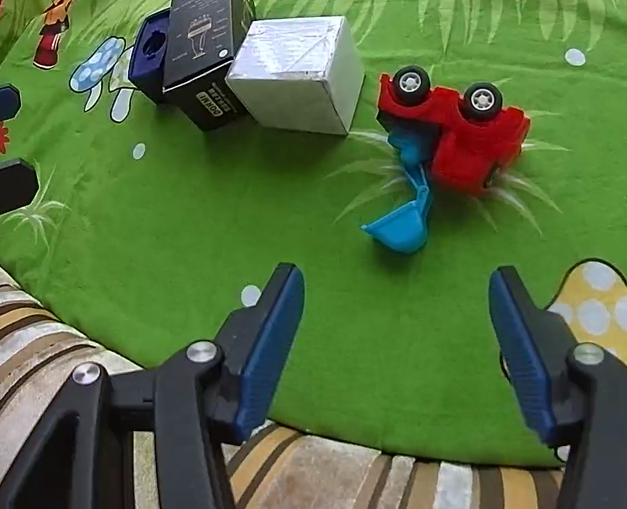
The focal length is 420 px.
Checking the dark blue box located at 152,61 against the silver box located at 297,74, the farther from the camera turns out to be the dark blue box.
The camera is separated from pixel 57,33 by 28 centimeters.
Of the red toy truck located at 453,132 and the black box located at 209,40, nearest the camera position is the red toy truck.
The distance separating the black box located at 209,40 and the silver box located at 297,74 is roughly 6 centimeters.
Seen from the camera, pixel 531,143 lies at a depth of 15 centimeters.
